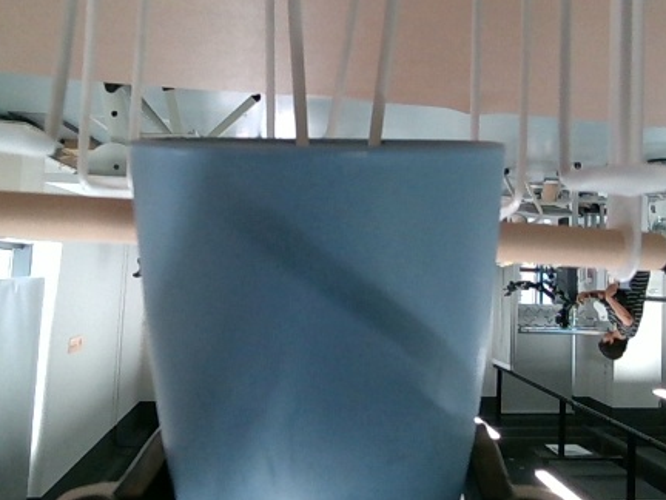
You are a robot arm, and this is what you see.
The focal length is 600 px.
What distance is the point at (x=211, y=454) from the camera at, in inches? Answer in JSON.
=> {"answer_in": 5.0}
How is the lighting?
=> The room is brightly lit in places, with the near side of the blue object in soft shade.
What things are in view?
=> Blue cup-like object, white wire rack, person, black railing
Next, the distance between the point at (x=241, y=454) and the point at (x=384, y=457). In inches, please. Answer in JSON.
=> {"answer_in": 1.1}
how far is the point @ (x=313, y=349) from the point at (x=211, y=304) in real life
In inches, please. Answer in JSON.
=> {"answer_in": 0.8}
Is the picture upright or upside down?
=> Upside down
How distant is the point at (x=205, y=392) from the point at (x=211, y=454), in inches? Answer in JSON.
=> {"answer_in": 0.6}
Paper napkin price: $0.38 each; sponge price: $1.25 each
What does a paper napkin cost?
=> A paper napkin costs $0.38.
